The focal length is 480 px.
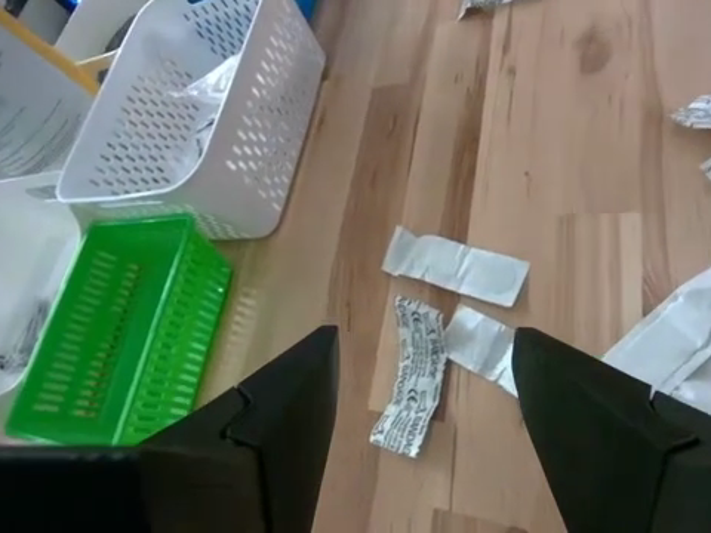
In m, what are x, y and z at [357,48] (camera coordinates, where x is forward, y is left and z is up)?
(0.389, -0.002, 0.177)

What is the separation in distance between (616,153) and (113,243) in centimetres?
35.0

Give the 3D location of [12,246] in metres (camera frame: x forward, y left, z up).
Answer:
(0.449, 0.311, 0.018)

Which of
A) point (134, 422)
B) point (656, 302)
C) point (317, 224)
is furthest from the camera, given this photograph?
point (317, 224)

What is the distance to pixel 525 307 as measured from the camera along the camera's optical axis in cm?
24.5

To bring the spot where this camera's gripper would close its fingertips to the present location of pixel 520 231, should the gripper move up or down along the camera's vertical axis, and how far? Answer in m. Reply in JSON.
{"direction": "up", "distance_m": 0.039}

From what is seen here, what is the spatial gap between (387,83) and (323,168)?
80 mm

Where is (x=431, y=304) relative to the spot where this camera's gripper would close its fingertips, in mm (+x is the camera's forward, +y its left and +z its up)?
(163, -28, -1)

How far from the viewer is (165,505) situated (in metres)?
0.037

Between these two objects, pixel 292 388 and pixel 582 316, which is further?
pixel 582 316

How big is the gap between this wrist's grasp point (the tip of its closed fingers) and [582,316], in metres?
0.154

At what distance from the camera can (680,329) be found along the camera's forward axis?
203 mm

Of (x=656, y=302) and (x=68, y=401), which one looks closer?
(x=656, y=302)

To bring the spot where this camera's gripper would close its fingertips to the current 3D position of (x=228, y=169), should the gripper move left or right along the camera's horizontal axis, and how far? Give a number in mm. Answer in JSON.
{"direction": "left", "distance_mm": 92}

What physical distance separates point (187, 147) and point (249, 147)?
6.03 inches

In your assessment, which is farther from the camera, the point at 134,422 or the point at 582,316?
the point at 134,422

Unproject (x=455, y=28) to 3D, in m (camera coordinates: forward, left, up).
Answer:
(0.346, -0.073, 0.174)

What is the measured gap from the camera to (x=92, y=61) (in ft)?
1.376

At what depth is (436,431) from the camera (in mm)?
243

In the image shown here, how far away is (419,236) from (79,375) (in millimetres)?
264

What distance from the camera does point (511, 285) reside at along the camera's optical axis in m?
0.251

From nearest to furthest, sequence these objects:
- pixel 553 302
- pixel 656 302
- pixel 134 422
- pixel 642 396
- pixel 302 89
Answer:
1. pixel 642 396
2. pixel 656 302
3. pixel 553 302
4. pixel 134 422
5. pixel 302 89

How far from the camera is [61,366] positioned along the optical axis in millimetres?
345

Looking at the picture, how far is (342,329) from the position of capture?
293 mm

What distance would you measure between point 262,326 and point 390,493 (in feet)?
0.449

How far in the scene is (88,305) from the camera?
0.362m

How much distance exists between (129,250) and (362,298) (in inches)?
7.90
